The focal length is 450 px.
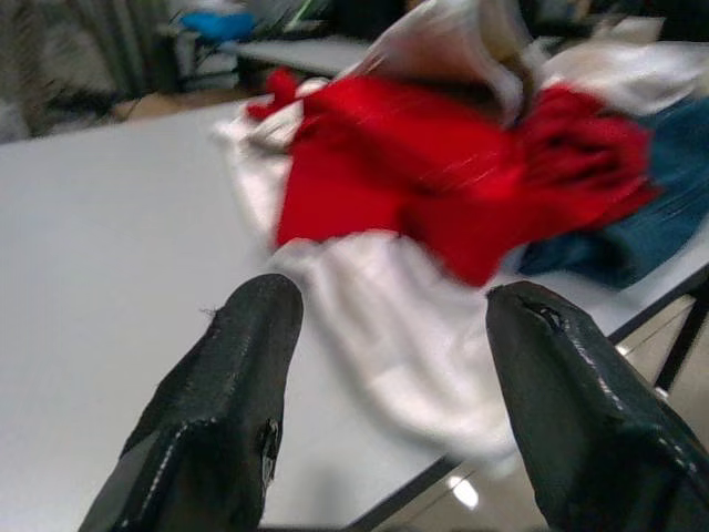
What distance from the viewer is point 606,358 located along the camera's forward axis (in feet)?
0.22

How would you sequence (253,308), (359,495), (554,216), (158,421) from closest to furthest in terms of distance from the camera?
1. (158,421)
2. (253,308)
3. (359,495)
4. (554,216)

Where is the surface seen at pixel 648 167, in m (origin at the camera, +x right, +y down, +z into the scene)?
(0.217, -0.074, 0.334)

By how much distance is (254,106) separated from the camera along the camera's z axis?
55.5cm

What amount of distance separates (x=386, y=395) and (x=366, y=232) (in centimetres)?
11.0

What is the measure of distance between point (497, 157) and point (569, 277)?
97 millimetres

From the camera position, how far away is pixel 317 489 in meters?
0.19

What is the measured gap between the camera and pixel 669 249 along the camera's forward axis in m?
0.30

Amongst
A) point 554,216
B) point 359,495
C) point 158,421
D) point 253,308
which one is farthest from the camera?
point 554,216

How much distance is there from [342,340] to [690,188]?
0.29 meters

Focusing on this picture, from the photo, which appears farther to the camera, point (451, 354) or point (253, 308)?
point (451, 354)

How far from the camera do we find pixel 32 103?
42.51 inches

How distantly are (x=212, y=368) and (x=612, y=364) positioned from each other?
0.06m

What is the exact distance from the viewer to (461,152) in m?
0.29

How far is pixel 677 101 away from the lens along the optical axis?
0.35m

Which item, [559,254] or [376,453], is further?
[559,254]

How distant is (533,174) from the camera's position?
29.5 cm

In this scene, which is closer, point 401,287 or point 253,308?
point 253,308

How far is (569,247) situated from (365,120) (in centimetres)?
16.0

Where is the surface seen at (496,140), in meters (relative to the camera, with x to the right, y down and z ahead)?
(0.091, -0.083, 0.297)

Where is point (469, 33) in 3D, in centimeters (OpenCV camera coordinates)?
(6.8, -14.3, 27.5)

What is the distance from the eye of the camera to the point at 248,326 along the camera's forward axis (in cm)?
7.4

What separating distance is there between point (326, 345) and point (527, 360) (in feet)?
0.57
